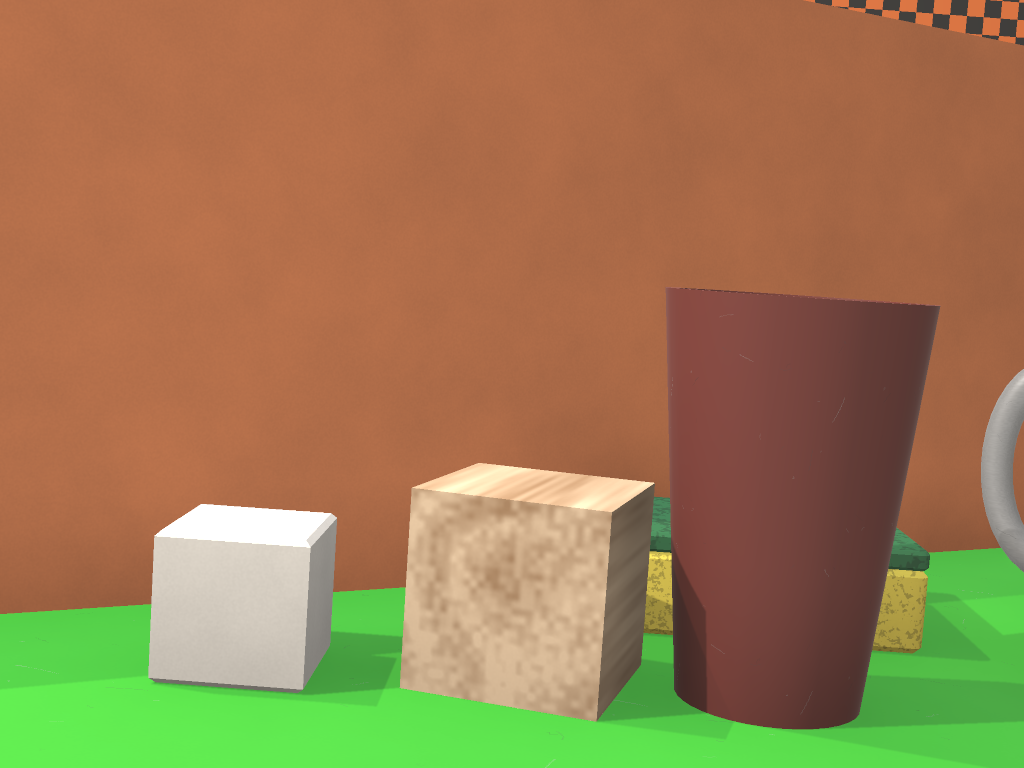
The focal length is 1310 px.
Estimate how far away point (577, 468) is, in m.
0.476
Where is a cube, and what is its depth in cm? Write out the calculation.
Position in the image: (242, 598)
Edges: (152, 591), (331, 604)
Size in the image = √((331 - 152)² + (604 - 591)²) = 179 px
Actual size ≈ 4.9 cm
Distance from the camera = focal length · actual size / size in the image = 1310 · 4.9 / 179 = 35.9 cm
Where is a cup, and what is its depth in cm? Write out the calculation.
Position in the image: (786, 494)
Edges: (774, 727), (803, 296)
Size in the image = √((803 - 774)² + (727 - 296)²) = 432 px
Actual size ≈ 10.9 cm
Distance from the camera = focal length · actual size / size in the image = 1310 · 10.9 / 432 = 33.1 cm
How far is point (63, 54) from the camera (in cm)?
37.6
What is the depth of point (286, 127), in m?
0.410
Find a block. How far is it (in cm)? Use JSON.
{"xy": [526, 588], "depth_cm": 33.0}
